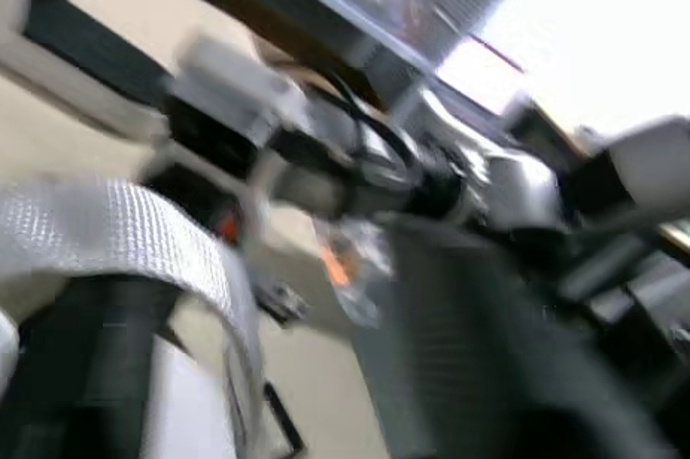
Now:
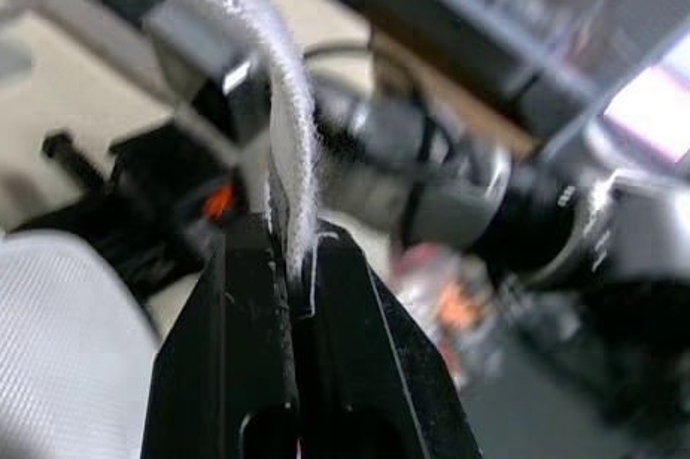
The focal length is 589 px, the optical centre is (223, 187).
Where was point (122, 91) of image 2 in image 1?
[76, 127]
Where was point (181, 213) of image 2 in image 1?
hidden
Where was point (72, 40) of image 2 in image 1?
[16, 82]
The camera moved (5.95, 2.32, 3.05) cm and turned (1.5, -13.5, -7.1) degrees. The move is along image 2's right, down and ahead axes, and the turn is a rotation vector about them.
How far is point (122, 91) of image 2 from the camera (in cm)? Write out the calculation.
In image 1: (76, 127)
Lens distortion: small
Corrected for the turn = (76, 127) rotated by (-1.5, 13.5, 7.1) degrees = (225, 135)
Disparity in x = 225 - 122 = 103 px
Pixels from centre = 225 - 223 = 2 px
Depth = (focal length × move right - pixels from centre × move ahead) / disparity = (589 × 5.95 - 2 × 3.05) / 103 = (3504.55 - 6.1) / 103 = 3498.45 / 103 = 34.0 cm
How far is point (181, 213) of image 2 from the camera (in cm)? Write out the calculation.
In image 1: hidden, so can't triangulate
Depth ≈ 19.3 cm
